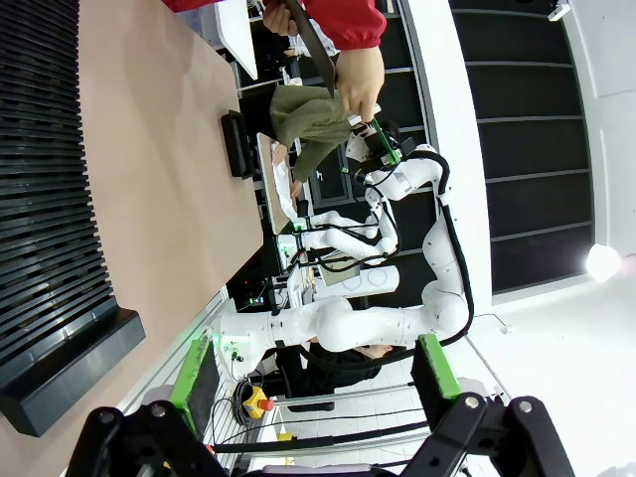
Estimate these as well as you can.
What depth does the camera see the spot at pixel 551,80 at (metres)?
Around 4.358 m
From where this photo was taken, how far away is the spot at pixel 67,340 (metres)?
Around 0.240 m
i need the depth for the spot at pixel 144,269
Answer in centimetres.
Around 43.2 cm
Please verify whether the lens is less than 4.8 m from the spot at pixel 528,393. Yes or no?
Yes
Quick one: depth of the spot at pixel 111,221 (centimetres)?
Around 37.1 cm
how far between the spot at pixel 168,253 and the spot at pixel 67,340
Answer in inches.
Around 10.8 in
